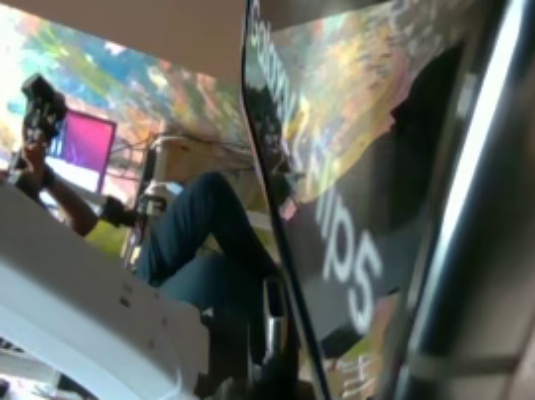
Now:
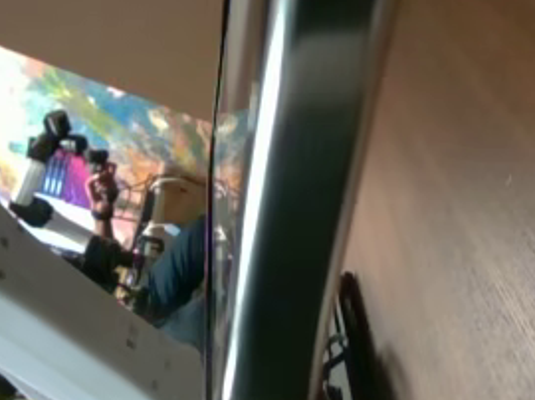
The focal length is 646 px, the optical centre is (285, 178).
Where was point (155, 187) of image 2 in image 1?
[156, 145]
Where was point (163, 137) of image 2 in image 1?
[163, 95]
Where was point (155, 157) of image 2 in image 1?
[155, 115]
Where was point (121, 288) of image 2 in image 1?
[126, 248]
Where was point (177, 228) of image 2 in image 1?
[179, 187]
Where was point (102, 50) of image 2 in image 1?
[92, 0]
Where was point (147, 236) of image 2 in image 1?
[150, 195]
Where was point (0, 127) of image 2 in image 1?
out of view
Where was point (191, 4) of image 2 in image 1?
out of view
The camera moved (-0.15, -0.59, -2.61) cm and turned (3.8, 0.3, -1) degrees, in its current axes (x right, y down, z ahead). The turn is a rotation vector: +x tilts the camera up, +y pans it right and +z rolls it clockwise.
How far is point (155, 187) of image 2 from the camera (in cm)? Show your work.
Match in image 1: (156, 145)
Lens distortion: small
Without the rotation = (156, 145) rotated by (-3.8, -0.3, 1) degrees = (153, 186)
Parallax in x = 153 - 155 = -2 px, too small to triangulate
Estimated depth ≈ 240.2 cm
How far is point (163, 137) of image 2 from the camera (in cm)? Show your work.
Match in image 1: (163, 95)
Lens distortion: small
Without the rotation = (163, 95) rotated by (-3.8, -0.3, 1) degrees = (161, 136)
Parallax in x = 161 - 163 = -2 px, too small to triangulate
Estimated depth ≈ 254.1 cm
